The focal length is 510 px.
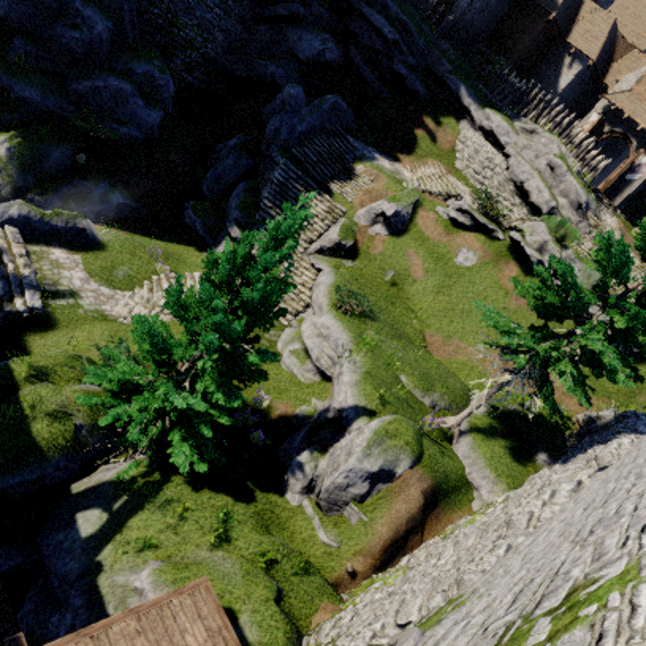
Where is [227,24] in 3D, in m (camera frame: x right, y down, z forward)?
(-5.28, -16.60, 30.79)

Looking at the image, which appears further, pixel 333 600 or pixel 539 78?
pixel 539 78

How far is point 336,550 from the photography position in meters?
12.6

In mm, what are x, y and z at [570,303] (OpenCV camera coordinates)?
(6767, -485, 13636)

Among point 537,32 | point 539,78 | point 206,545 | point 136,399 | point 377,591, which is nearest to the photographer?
point 377,591

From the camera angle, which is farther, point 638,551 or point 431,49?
point 431,49

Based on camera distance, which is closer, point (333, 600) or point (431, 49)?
point (333, 600)

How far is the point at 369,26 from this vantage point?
31.8 m

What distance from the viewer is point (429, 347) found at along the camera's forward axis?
2223 centimetres

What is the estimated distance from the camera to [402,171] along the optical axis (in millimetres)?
31094

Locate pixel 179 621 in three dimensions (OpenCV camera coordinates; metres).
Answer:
(-2.49, 5.24, 8.45)

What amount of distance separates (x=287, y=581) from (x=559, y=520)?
6369 mm

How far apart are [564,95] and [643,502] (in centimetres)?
4198

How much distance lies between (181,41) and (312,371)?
22.2 m

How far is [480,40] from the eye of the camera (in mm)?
39070

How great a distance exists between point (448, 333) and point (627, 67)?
30639 millimetres

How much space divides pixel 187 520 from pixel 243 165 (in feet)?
71.2

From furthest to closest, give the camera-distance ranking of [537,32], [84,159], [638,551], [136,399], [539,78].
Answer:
[539,78], [537,32], [84,159], [136,399], [638,551]

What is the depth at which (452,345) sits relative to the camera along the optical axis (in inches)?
881

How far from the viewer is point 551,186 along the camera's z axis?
31.0 m

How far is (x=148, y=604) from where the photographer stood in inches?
328

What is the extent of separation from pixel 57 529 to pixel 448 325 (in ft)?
56.5

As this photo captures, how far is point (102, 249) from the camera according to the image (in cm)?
2088
